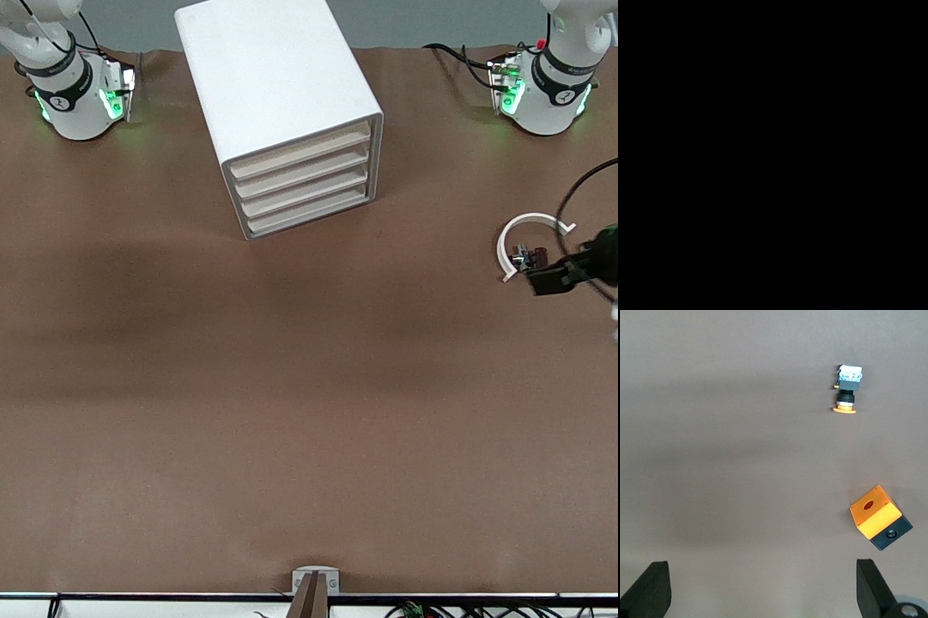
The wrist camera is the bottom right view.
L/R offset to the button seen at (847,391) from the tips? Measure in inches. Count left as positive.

-4.7

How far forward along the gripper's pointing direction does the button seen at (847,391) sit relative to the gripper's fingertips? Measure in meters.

0.377

